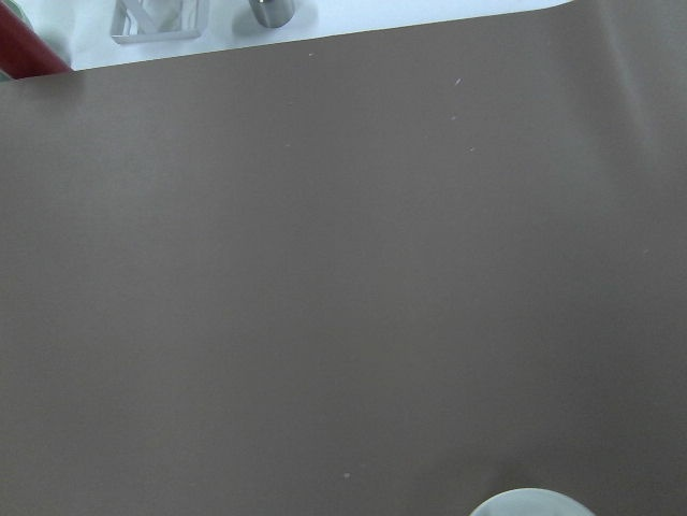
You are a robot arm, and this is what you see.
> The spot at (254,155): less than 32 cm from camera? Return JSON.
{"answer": false}
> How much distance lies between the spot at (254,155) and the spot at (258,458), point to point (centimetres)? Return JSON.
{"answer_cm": 29.5}
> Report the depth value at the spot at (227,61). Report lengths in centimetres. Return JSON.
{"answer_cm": 55.4}
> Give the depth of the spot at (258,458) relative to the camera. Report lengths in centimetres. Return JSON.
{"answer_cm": 44.0}
